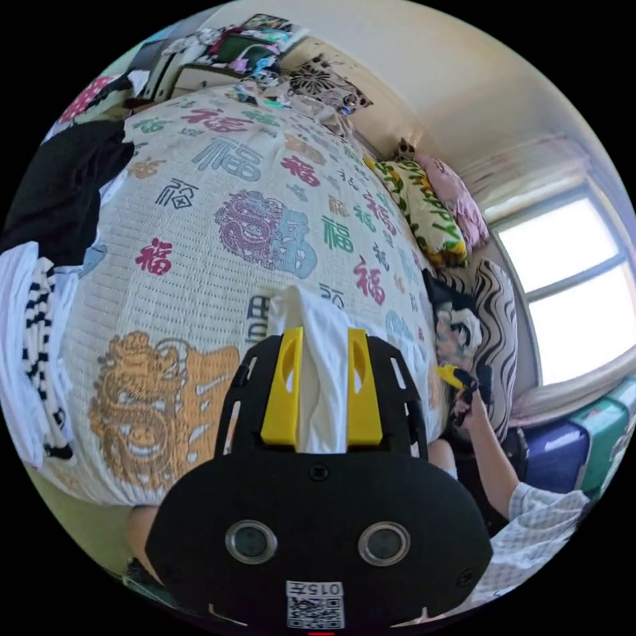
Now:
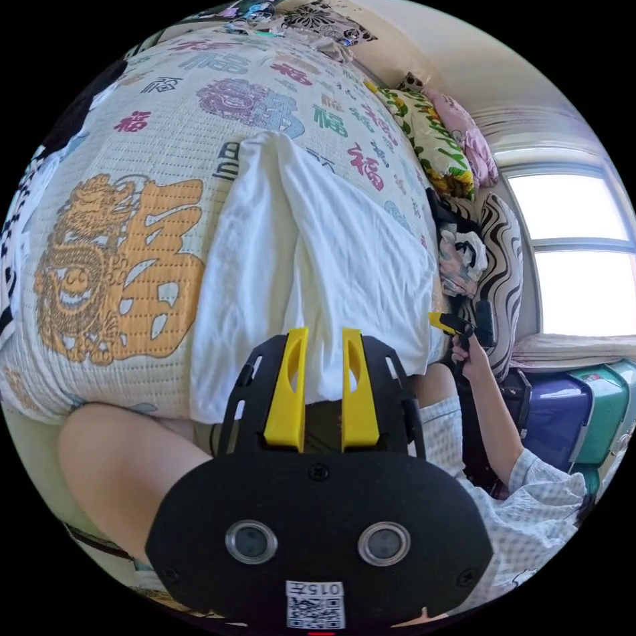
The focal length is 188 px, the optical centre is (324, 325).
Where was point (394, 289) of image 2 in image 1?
hidden
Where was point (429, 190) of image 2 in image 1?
[425, 271]
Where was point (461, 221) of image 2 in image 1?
[456, 297]
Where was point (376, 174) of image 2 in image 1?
[379, 286]
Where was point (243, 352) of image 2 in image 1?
hidden
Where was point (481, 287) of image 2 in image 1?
[476, 361]
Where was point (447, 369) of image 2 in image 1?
[446, 443]
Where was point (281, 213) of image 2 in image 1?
[302, 367]
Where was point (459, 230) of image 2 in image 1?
[454, 307]
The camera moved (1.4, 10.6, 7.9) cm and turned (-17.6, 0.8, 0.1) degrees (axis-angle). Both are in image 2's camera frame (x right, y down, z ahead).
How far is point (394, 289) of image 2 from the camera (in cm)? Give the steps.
Same point in image 1: hidden, so can't triangulate
Depth by eye: about 33.0 cm
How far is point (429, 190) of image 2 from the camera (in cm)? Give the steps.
Same point in image 1: (425, 271)
Lens distortion: too large to triangulate
Depth by eye: about 63.7 cm
